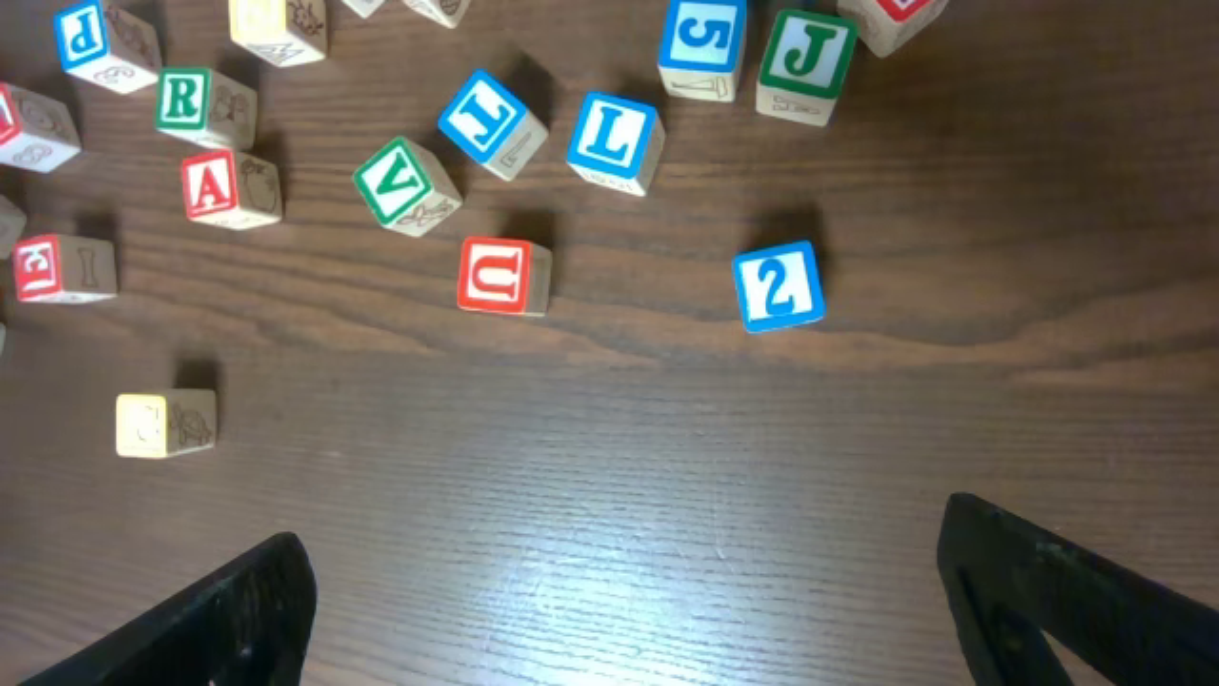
Query: In a pixel editor, which arrow, left or right, would you hold to drag a marker placed on the blue-bordered cube seen at (492,126) over to the block seen at (802,75)? Return JSON.
Result: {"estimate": "right"}
Query: A speaker who always confuses left and right asks for 'the right one' of the blue-bordered cube seen at (492,126) and the block seen at (802,75) in this picture. Which do they actually want, the block seen at (802,75) or the blue-bordered cube seen at (492,126)? Return JSON.
Result: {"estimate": "the blue-bordered cube"}
